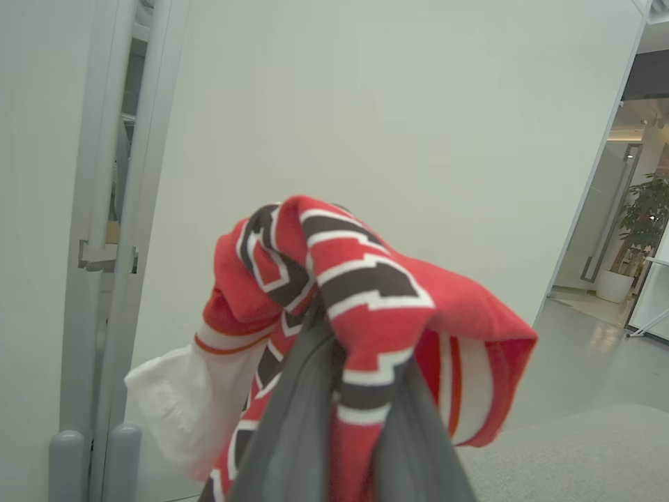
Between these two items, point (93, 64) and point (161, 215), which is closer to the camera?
point (93, 64)

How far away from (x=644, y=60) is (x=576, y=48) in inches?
157.14

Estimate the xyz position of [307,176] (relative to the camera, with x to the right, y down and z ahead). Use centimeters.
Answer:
(-4.0, -11.3, 51.8)

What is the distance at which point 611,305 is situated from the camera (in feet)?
12.938

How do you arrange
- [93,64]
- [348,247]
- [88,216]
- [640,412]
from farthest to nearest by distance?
[640,412] → [88,216] → [93,64] → [348,247]

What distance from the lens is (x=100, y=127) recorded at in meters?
0.389

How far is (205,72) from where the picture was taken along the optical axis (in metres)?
0.421

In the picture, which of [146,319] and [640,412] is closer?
[146,319]

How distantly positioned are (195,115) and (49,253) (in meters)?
0.240

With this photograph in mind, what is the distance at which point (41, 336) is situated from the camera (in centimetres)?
41.6

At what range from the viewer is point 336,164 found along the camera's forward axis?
534 mm

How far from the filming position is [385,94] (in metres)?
0.535

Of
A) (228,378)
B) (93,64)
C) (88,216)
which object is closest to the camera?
(228,378)

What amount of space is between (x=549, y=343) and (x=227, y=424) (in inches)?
107.91

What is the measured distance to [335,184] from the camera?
21.40 inches

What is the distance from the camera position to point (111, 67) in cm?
37.8

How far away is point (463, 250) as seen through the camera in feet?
2.361

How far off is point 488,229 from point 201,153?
1.944ft

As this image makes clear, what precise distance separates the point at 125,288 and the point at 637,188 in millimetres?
5327

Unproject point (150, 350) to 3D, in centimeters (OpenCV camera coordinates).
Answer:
(-26.2, 14.2, 48.5)

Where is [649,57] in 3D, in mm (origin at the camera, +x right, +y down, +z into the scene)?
(3183, -1958, 3241)

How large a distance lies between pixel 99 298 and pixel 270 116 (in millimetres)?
329

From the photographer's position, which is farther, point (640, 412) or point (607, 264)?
point (607, 264)
